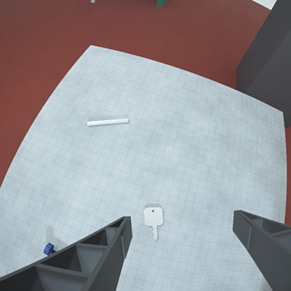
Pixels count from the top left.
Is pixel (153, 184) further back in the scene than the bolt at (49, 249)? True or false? true
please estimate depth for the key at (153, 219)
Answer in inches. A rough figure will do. roughly 11 in
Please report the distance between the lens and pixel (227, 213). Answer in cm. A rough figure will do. roughly 28 cm
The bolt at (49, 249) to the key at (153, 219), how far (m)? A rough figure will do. roughly 0.16 m
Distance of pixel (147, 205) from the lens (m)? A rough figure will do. roughly 0.28 m
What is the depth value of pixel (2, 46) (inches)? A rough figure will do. roughly 59 in
